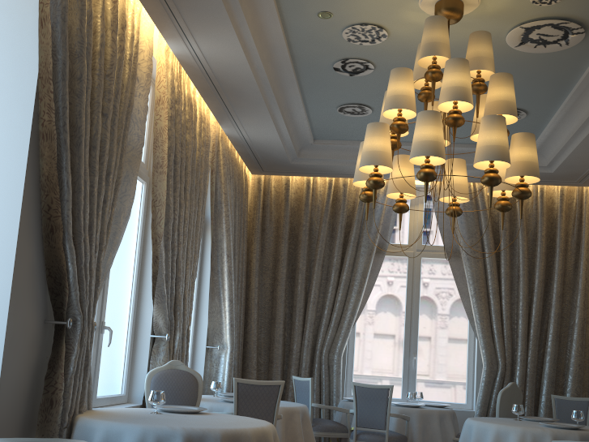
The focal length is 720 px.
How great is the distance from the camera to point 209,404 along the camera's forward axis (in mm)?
7022

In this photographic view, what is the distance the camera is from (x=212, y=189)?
9.14 metres

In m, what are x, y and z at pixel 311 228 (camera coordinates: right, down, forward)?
(0.26, 0.11, 10.96)

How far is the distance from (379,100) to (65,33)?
4.44 m

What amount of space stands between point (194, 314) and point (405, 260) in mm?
8885

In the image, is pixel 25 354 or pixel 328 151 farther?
pixel 328 151

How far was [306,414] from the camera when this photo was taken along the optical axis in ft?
24.5

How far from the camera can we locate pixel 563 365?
10164 millimetres

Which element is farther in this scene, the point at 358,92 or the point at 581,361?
the point at 581,361

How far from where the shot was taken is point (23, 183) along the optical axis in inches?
177

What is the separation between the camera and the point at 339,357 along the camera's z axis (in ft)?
33.3

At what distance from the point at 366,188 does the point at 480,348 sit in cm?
557

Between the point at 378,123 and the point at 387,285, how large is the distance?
12.1 m

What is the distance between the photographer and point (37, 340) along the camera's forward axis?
15.5ft

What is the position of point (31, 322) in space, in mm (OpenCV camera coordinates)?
(-1720, 661, 4639)

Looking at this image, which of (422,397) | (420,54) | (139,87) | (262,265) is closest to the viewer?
(420,54)

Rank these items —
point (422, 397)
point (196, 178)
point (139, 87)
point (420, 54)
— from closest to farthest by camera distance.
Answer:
point (420, 54), point (139, 87), point (196, 178), point (422, 397)

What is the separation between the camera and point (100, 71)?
5.24 meters

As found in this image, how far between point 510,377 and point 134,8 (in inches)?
278

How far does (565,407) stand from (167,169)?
219 inches

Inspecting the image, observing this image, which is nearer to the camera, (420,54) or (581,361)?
(420,54)

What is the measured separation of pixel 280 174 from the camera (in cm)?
1092

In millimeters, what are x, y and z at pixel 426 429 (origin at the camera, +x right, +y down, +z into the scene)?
(1585, 2500, 8541)
